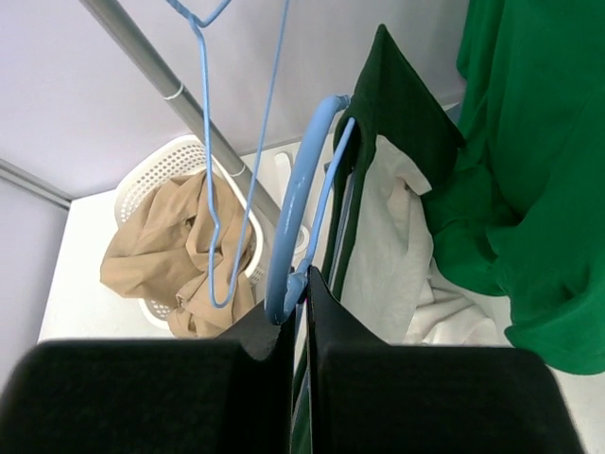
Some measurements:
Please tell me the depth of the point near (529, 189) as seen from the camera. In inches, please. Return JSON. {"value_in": 13.5}
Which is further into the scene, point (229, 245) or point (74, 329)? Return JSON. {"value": "point (74, 329)"}
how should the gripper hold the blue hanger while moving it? firmly, without bending it
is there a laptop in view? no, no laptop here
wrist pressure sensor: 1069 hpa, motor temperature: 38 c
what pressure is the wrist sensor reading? the wrist pressure sensor reads 1069 hpa.
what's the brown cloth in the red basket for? the basket is actually white, and the photo doesn't show what the cloth is for.
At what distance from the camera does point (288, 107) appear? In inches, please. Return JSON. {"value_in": 26.6}
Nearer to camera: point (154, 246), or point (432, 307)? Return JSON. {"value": "point (432, 307)"}
